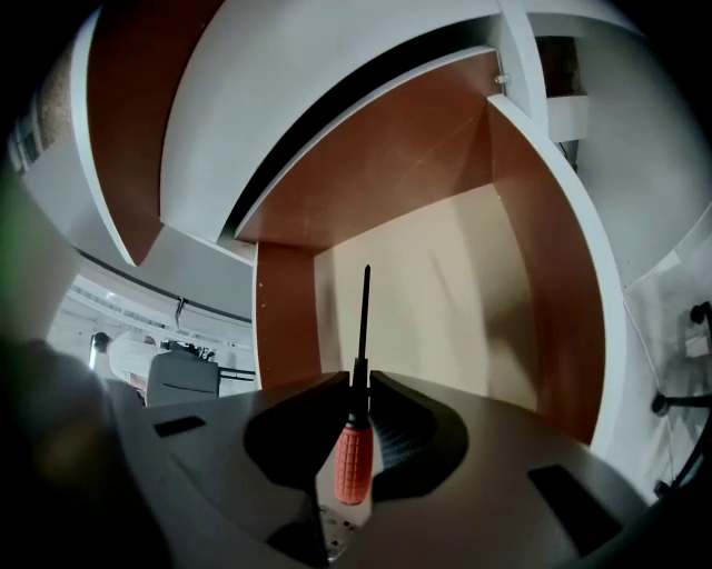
Q: Report the depth value at the spot at <433, 289>. No need to be exact.
A: around 0.16 meters
Q: Does the surface at <226, 316> or the surface at <325, 386> sit farther from the camera?
A: the surface at <226, 316>
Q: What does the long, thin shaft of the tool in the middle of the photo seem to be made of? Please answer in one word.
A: Metal
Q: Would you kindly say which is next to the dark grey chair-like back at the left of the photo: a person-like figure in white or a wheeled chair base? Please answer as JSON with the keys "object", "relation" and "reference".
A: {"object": "person-like figure in white", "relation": "next to", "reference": "dark grey chair-like back"}
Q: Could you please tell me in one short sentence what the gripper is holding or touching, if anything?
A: The gripper is holding a screwdriver with a red handle.
